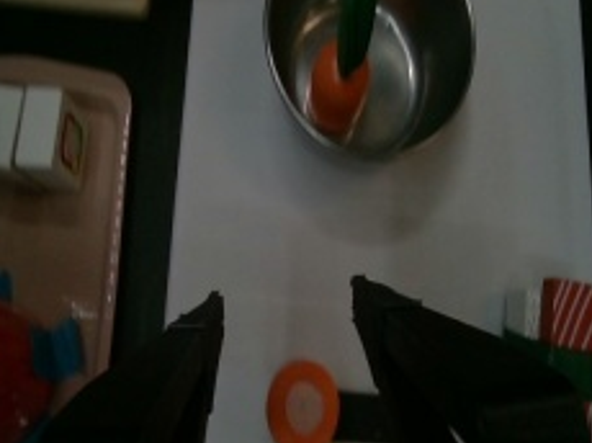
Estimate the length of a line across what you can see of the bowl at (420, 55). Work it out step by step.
Real size ≈ 12.0 cm
Opposite edges: (266, 32), (472, 32)
Size in the image = 472 - 266 = 206 px
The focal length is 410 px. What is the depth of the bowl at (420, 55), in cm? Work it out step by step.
Depth = focal length * real size / size in the image = 410 * 12.0 / 206 = 23.9 cm
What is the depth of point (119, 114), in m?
0.266
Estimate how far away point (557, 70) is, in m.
0.279
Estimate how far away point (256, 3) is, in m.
0.282
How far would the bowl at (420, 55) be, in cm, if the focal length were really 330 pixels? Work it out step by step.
Depth = focal length * real size / size in the image = 330 * 12.0 / 206 = 19.2 cm
